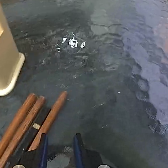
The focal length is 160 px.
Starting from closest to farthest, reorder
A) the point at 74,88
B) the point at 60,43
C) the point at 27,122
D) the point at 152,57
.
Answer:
the point at 27,122
the point at 74,88
the point at 152,57
the point at 60,43

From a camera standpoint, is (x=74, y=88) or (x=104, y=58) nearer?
(x=74, y=88)

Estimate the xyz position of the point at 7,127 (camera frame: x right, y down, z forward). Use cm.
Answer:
(-7.4, 4.2, 14.1)

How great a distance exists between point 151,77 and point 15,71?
0.498 ft

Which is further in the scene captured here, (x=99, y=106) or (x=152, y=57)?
(x=152, y=57)

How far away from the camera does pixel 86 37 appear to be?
209 millimetres

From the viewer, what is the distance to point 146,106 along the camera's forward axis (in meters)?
0.147

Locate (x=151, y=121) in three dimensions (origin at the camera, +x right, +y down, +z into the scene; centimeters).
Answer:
(6.3, 3.3, 13.9)

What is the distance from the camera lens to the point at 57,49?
7.82 inches

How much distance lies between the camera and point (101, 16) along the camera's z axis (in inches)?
9.43

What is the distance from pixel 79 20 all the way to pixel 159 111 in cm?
17.3

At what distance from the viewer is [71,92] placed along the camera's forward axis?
161 millimetres

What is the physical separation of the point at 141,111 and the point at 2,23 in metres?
0.159

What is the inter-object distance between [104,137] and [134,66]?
0.087 meters

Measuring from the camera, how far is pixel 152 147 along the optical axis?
0.407 feet

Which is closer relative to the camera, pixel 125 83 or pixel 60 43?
pixel 125 83

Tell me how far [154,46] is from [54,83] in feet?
0.443

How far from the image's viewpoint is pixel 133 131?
0.134 meters

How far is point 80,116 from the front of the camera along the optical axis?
14.5 centimetres

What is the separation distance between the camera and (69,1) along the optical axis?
0.281m

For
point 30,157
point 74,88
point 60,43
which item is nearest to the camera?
point 30,157

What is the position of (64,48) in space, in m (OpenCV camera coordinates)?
(-0.024, -0.045, 0.199)

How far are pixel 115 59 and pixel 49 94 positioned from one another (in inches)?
3.31
